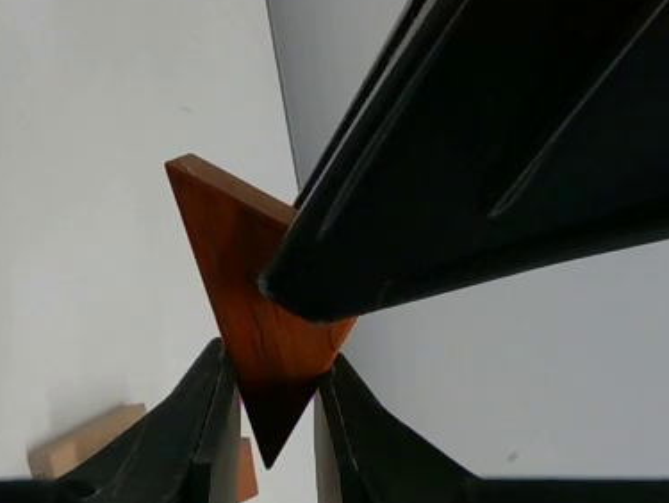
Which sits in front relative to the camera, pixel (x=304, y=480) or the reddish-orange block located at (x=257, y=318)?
The reddish-orange block located at (x=257, y=318)
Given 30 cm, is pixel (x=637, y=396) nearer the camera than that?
Nope
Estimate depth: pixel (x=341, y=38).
75.3 cm
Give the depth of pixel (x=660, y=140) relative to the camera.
10.7 cm
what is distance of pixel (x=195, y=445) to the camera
9.0 cm
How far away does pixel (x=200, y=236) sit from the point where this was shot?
13.0 cm
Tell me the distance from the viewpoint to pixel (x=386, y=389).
71.0 cm
